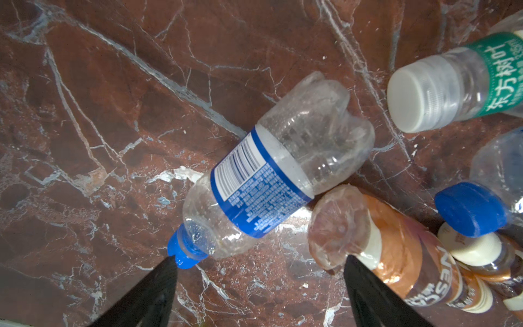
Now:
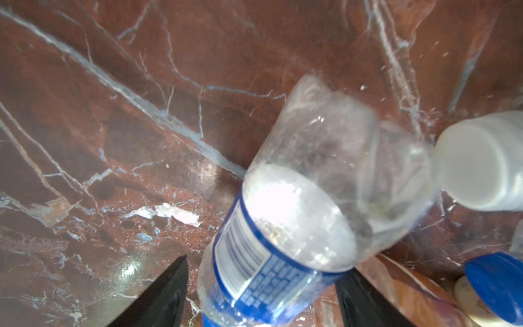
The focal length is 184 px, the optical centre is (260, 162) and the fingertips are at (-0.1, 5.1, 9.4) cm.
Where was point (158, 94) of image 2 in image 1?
[180, 74]
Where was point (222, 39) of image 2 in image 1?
[224, 32]
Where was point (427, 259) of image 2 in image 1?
[407, 207]
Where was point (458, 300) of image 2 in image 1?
[441, 243]
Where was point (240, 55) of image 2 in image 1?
[237, 42]
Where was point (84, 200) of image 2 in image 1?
[118, 168]
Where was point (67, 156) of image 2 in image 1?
[109, 130]
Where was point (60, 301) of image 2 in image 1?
[85, 278]
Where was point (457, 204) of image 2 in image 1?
[418, 148]
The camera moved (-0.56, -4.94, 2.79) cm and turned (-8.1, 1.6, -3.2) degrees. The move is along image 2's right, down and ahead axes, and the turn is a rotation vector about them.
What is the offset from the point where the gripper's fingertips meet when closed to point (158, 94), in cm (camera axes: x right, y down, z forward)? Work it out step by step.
Same point in image 1: (180, 74)
Lens distortion: small
Corrected for the turn = (180, 74) rotated by (8.1, -1.6, 3.2) degrees = (173, 33)
Shift in y = 33 - 94 = -61 px
Pixels from centre = 33 - 162 = -129 px
Depth = (focal length · move down - pixels from centre · move ahead) / shift = (184 · (-4.94) - (-129) · 2.79) / (-61) = (-908.96 - (-359.91)) / (-61) = -549.05 / (-61) = 9.0 cm
Right of the camera ≈ -5.0 cm
Down from the camera ≈ -3.1 cm
Offset = (right, down, depth) - fingertips = (-5.0, -3.1, 9.0) - (-0.1, 5.1, 9.4) = (-4.9, -8.2, -0.4) cm
Is that point where the fingertips would close? no
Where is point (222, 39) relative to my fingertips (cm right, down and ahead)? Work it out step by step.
Same point in image 1: (224, 32)
Lens distortion: small, but non-square pixels can throw off triangulation
Estimated depth ≈ 8.6 cm
Right of the camera ≈ -1.8 cm
Down from the camera ≈ -5.4 cm
Offset = (right, down, depth) - fingertips = (-1.8, -5.4, 8.6) - (-0.1, 5.1, 9.4) = (-1.7, -10.5, -0.8) cm
Is that point where the fingertips would close? no
